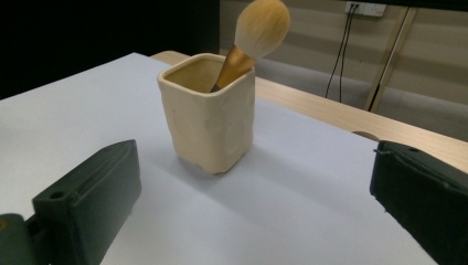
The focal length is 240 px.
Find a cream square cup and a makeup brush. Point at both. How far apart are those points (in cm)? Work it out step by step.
Cream square cup: pixel (209, 117), depth ≈ 22.3 cm
Makeup brush: pixel (264, 19), depth ≈ 20.4 cm
Gap across the image ≈ 9.6 cm
Depth gap = 22.3 - 20.4 = 1.9 cm
Distance = √(gap across the image² + depth gap²) = √(9.6² + 1.9²) = 9.8 cm
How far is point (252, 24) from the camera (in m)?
0.209
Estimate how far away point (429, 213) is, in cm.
6.5
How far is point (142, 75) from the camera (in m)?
0.492
